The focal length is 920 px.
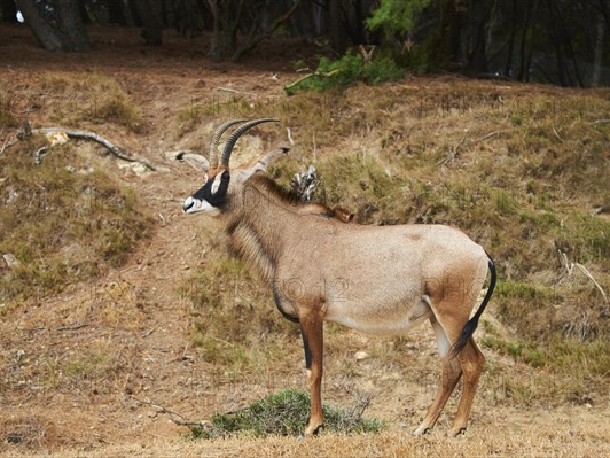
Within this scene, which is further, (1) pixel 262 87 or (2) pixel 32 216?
(1) pixel 262 87

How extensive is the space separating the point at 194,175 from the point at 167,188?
74 centimetres

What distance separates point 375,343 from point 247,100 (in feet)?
24.2

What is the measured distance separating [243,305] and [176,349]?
1.33 meters

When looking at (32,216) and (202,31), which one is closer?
(32,216)

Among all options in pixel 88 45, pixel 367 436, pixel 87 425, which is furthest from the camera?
pixel 88 45

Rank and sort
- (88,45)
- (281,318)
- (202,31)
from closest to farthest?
(281,318) < (88,45) < (202,31)

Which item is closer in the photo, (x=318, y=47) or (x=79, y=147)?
(x=79, y=147)

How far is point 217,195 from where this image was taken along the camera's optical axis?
10694mm

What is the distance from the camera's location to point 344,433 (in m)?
9.73

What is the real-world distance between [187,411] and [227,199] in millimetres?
3838

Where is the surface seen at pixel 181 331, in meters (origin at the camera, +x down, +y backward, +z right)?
(1.64, -14.76, -1.98)

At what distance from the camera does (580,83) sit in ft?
99.6

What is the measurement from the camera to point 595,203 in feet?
55.3

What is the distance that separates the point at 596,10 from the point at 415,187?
68.8 ft

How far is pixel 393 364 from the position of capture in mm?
13986

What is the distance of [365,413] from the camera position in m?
13.0

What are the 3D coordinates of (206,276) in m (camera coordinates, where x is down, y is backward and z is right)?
(0.79, -15.53, -1.66)

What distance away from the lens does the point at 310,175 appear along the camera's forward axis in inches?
602

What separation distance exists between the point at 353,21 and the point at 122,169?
39.9ft

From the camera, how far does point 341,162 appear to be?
17282mm

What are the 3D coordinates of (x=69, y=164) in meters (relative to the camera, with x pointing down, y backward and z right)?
(-1.24, -17.70, -4.54)

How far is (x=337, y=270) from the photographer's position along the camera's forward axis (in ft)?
32.7
